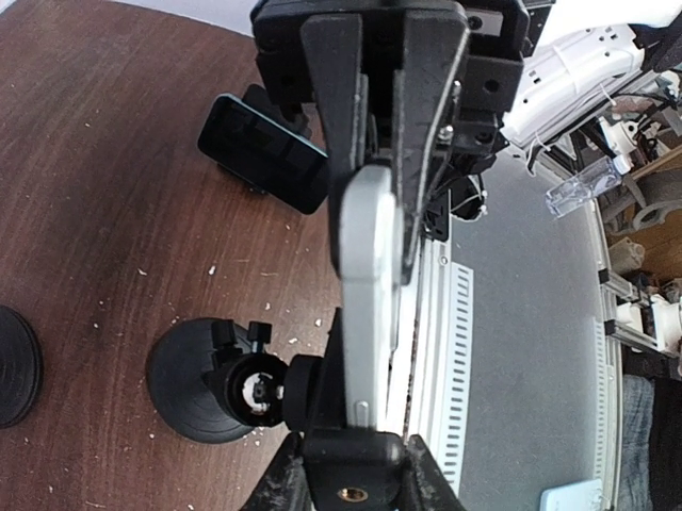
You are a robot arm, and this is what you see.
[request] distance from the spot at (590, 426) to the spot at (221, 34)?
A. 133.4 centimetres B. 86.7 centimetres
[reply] B
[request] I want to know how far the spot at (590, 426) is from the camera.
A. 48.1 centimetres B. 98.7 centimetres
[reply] A
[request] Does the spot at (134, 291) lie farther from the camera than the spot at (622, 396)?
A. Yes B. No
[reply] B
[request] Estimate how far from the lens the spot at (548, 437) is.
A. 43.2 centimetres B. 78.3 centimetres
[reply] A
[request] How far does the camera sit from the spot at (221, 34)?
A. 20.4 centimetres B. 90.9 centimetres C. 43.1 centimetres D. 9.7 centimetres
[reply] C
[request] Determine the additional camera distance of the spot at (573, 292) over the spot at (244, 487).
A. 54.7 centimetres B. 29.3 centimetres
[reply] B
